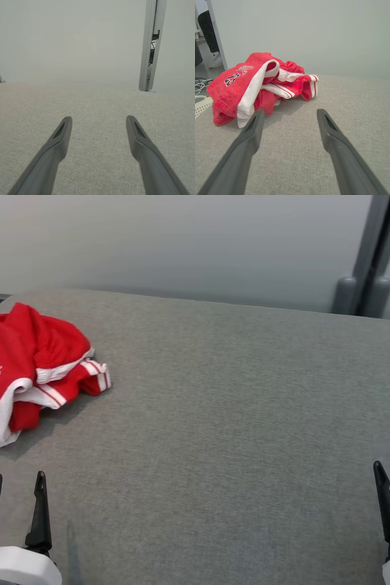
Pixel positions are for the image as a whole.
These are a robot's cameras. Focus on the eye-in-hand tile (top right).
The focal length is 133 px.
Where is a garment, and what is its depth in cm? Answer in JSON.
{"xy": [256, 83], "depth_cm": 19.3}
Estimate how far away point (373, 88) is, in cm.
36.0
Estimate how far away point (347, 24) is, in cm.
59.7
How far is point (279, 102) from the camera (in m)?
0.296
